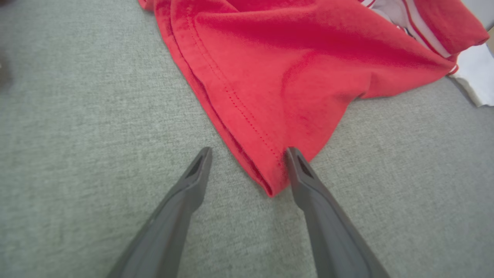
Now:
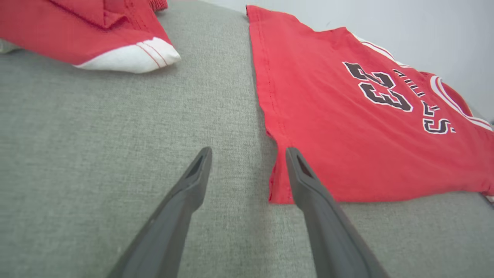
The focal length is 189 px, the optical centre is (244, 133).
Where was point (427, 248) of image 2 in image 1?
[417, 240]
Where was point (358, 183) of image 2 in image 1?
hidden
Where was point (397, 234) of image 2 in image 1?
[373, 237]
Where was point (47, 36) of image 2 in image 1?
out of view
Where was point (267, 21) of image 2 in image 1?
out of view
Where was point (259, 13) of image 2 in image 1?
out of view
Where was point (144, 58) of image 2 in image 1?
out of view
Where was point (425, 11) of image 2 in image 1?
out of view
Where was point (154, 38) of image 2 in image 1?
out of view
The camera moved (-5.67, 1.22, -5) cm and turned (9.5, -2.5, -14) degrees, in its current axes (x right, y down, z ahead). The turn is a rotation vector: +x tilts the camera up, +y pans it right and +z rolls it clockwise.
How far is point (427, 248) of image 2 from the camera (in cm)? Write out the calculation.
Same point in image 1: (417, 240)
Lens distortion: too large to triangulate
Depth by eye: about 13.5 cm
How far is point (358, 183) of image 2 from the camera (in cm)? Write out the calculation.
Same point in image 1: hidden, so can't triangulate
Depth by eye: about 14.1 cm
